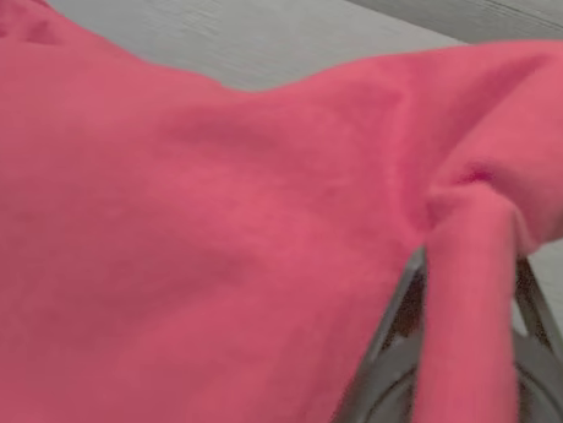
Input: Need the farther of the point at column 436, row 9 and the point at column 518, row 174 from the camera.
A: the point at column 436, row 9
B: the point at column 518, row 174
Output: A
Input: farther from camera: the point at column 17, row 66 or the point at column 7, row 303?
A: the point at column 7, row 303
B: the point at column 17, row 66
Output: B
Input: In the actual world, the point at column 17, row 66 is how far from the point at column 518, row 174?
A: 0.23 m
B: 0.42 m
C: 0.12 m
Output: C
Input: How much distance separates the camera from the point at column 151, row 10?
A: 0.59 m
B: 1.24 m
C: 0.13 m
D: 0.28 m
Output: D
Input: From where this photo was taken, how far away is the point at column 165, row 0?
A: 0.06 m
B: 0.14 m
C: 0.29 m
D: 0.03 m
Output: C
